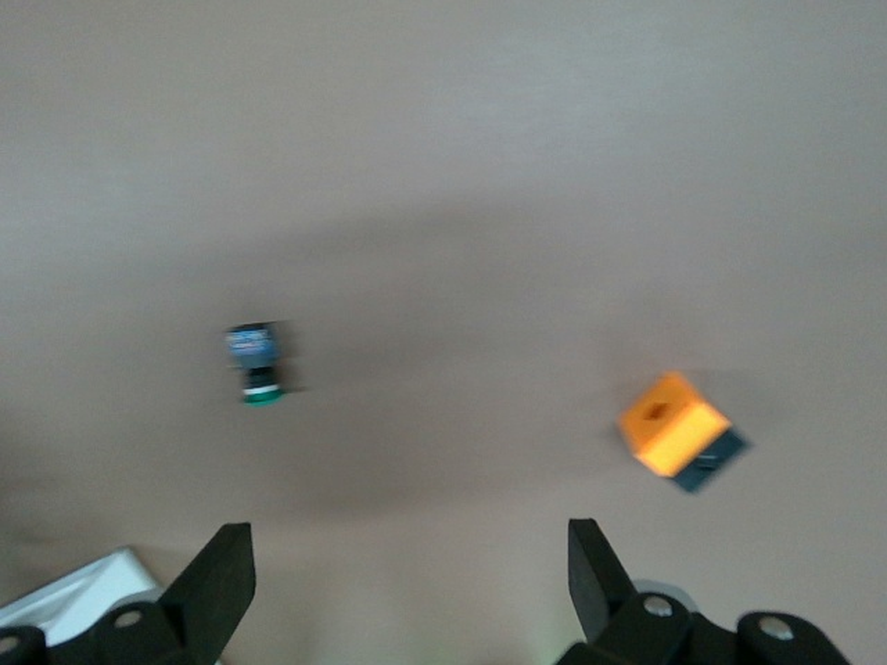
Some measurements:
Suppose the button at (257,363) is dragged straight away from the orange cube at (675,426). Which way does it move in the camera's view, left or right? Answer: left
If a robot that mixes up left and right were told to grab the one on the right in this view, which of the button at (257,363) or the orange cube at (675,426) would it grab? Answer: the button
